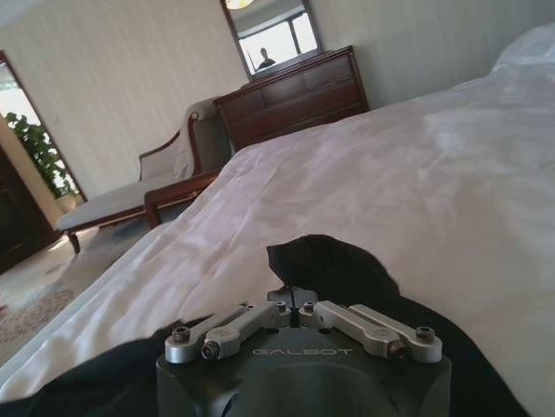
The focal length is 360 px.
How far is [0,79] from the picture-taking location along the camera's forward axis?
3.84 m

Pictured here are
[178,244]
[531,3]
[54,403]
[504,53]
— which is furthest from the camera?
[531,3]

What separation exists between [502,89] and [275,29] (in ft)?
8.33

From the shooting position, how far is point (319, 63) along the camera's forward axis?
2706 mm

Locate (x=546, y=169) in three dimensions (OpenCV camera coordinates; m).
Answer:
(0.352, -0.051, 0.479)

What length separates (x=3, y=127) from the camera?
4170 millimetres

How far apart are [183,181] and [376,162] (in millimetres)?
1113

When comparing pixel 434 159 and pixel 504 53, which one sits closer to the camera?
pixel 434 159

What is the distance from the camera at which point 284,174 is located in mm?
911

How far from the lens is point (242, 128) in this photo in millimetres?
3000

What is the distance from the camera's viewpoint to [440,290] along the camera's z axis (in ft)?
1.16

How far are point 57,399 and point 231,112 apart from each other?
278.2cm

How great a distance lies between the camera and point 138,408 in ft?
1.06

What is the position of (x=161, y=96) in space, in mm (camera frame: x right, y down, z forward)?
(-1119, -1079, 3484)

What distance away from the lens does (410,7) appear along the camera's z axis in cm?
286.1

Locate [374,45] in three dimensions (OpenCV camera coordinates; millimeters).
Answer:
(794, -1345, 3007)

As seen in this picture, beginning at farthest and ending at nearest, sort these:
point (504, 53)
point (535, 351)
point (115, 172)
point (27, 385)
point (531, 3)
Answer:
point (115, 172) > point (531, 3) > point (504, 53) > point (27, 385) > point (535, 351)

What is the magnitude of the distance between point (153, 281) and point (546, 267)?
1.789 feet

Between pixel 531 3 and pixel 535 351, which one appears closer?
pixel 535 351

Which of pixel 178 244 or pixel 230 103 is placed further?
pixel 230 103

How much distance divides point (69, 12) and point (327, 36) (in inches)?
94.02

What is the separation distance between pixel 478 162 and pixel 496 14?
115.62 inches

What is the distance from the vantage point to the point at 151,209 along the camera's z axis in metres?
1.69
